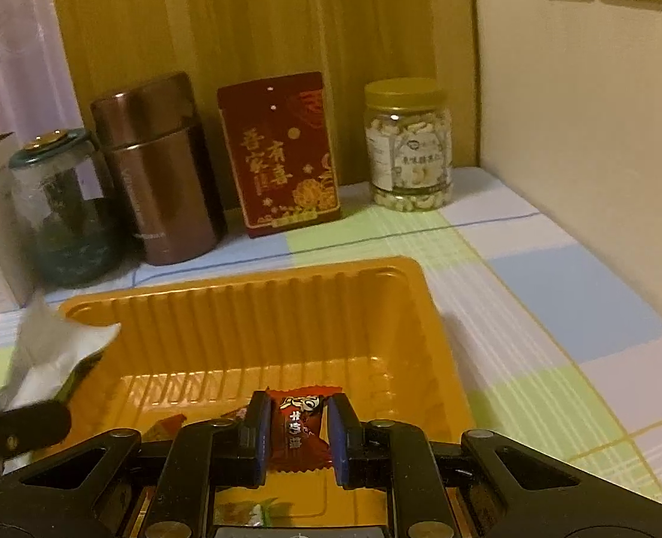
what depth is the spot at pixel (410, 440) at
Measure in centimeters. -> The depth is 8.6 centimeters.
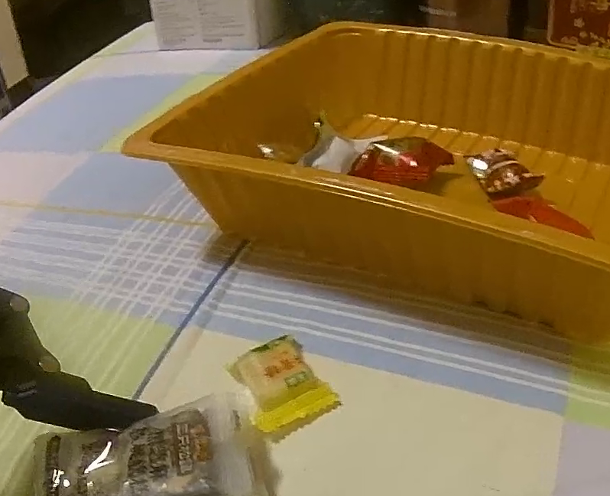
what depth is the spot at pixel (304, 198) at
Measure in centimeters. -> The depth is 23.6 centimeters.
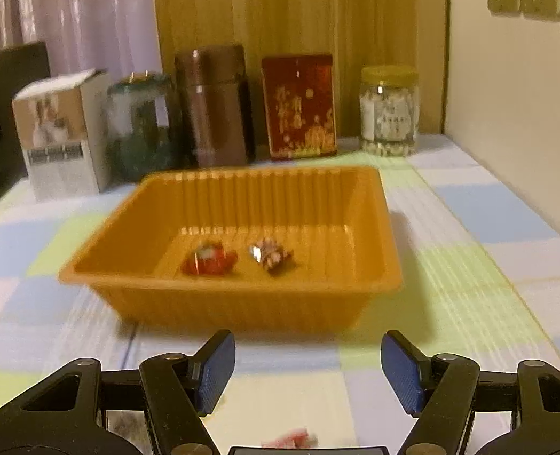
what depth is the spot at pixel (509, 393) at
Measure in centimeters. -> The depth is 7.6 centimeters.
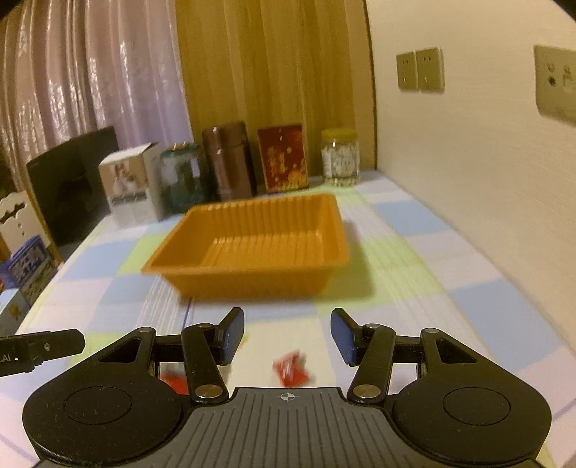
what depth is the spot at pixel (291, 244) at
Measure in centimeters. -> The depth is 45.5 centimeters.
